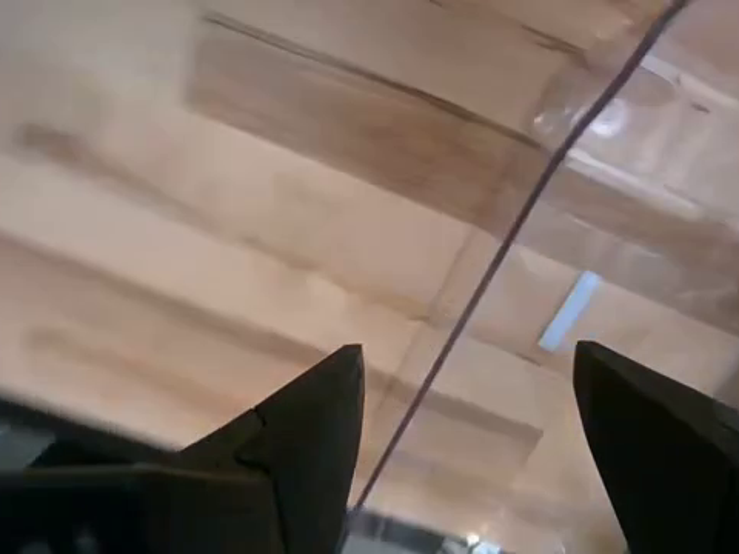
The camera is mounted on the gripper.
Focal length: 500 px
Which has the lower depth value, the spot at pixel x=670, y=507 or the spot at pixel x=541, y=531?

spot at pixel x=670, y=507

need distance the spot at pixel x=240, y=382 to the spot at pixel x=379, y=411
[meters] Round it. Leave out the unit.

0.08

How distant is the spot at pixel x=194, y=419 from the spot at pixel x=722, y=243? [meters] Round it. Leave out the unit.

0.29

